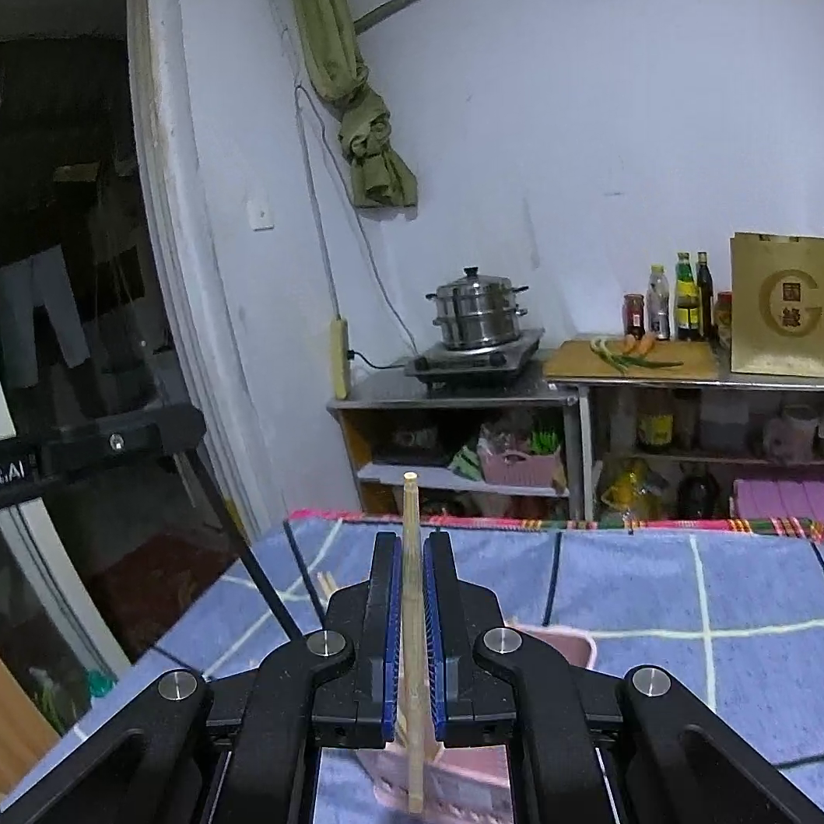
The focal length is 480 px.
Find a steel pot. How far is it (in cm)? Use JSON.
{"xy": [477, 306], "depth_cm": 129.2}
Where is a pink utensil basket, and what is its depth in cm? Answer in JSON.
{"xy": [464, 781], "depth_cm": 21.5}
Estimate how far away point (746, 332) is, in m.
0.861
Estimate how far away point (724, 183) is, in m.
1.053
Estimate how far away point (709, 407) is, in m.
1.216
